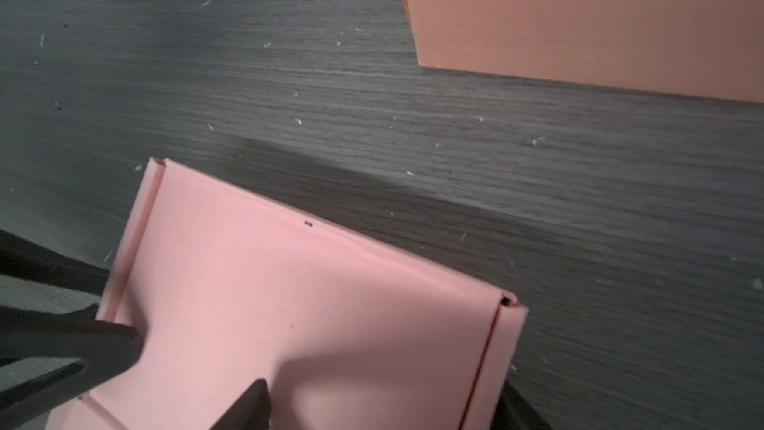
Q1. Compared with panning left, does panning the camera right carry more or less chance of the tan box at pixel column 709, row 29 blocking the middle of the view?
A1. more

Q2. Turning the picture 90 degrees clockwise into portrait, which half would hold the tan box at pixel column 709, row 29, the top or bottom?
A2. bottom

